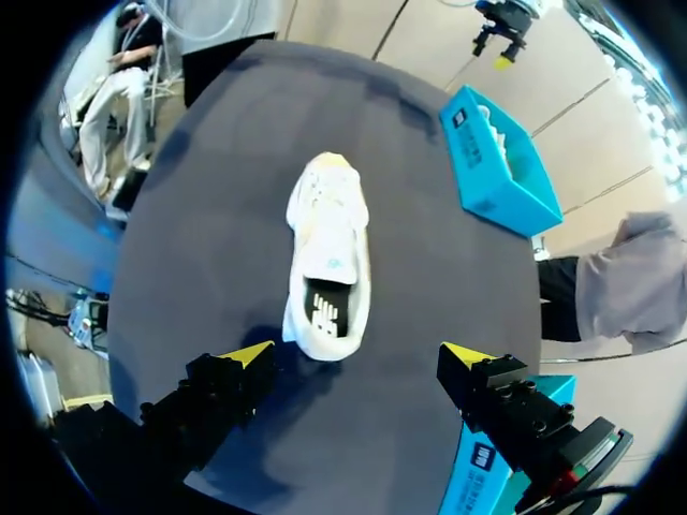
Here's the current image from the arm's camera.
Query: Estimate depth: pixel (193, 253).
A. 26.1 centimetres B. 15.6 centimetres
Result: A.
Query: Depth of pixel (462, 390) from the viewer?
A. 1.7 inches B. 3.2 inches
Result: B.
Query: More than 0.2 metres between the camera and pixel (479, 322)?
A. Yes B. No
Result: A.
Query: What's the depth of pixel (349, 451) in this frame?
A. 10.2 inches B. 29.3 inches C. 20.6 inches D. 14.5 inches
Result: A.
